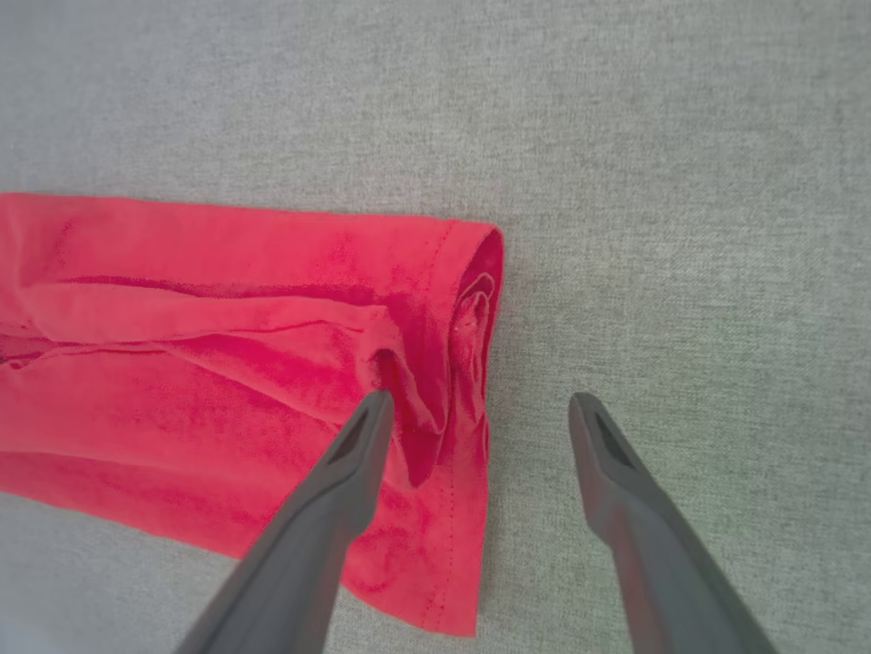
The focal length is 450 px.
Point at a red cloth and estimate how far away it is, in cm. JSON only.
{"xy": [199, 328], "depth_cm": 15.4}
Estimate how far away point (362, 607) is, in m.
0.16
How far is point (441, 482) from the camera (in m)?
0.14
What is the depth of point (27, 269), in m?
0.18
